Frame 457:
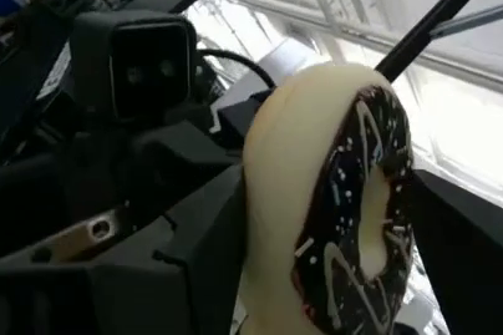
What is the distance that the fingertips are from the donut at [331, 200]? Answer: Measured from the fingertips, the donut at [331, 200] is 14 mm away.
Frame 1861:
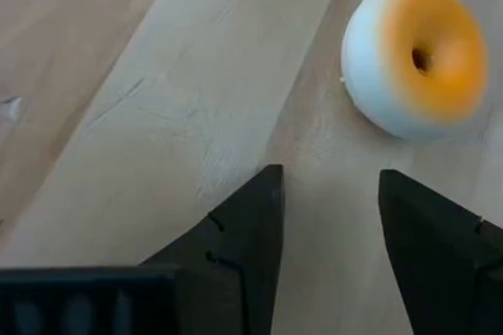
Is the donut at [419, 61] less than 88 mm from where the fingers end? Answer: yes
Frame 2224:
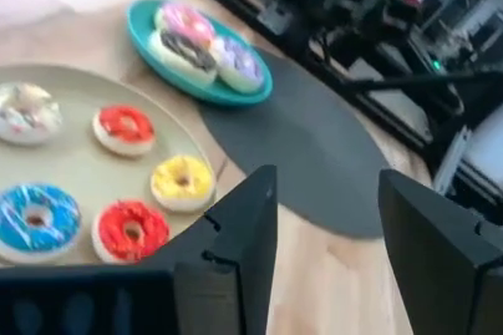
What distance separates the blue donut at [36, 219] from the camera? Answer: The blue donut at [36, 219] is at a depth of 210 mm.
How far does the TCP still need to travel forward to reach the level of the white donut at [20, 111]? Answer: Ignoring sideways offset, the white donut at [20, 111] is ahead of the fingertips along the tool axis by 145 mm.
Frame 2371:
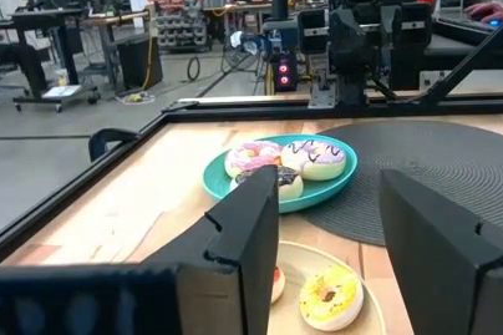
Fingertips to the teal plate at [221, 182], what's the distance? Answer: From the fingertips, the distance to the teal plate at [221, 182] comes to 383 mm.
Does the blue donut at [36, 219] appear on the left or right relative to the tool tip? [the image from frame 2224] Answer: With the gripper as reference, the blue donut at [36, 219] sits to the left.
